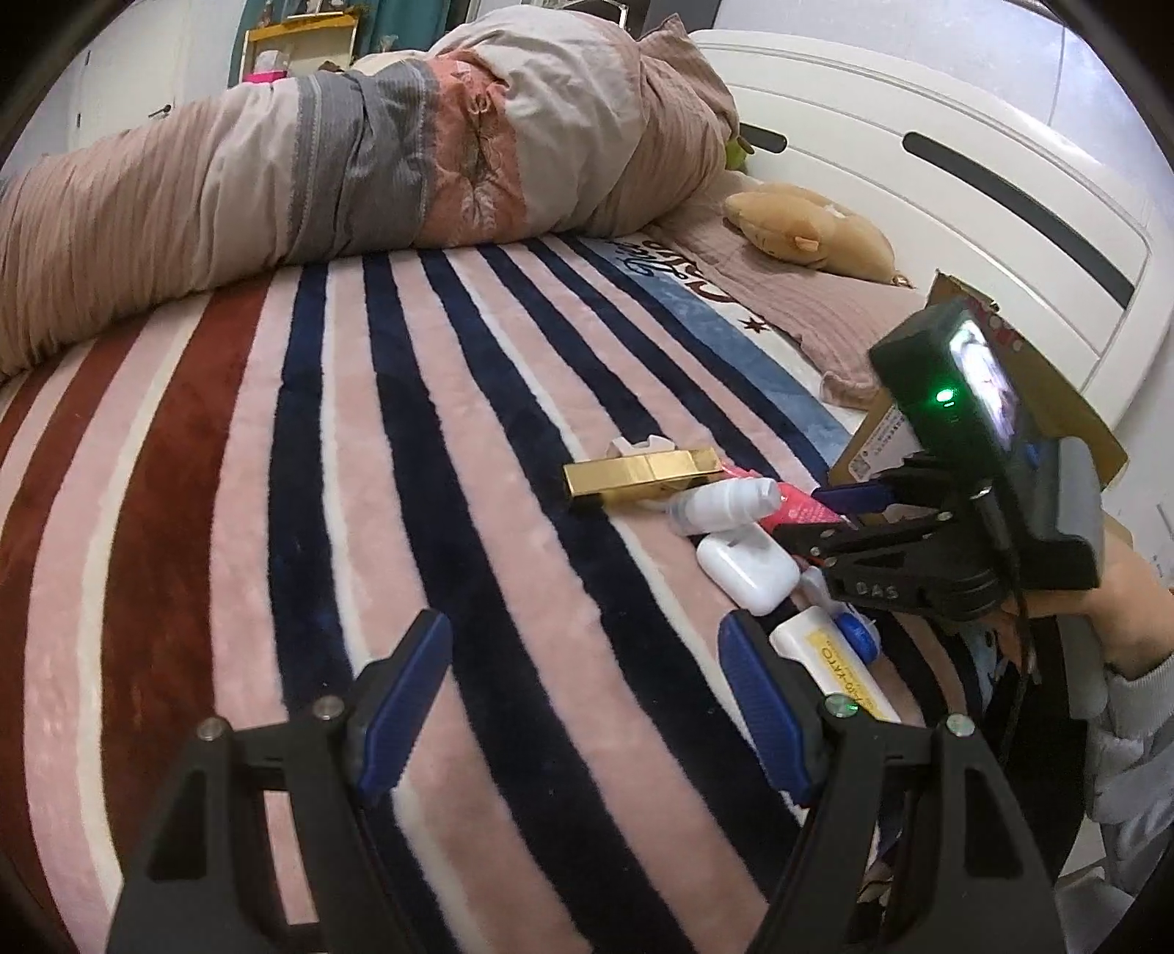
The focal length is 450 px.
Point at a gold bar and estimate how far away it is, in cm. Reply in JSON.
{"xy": [670, 472], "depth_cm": 23.1}
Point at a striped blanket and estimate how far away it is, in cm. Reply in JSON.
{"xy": [242, 485], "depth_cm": 18.9}
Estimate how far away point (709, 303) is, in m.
0.484
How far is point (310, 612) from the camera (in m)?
0.159
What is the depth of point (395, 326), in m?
0.323
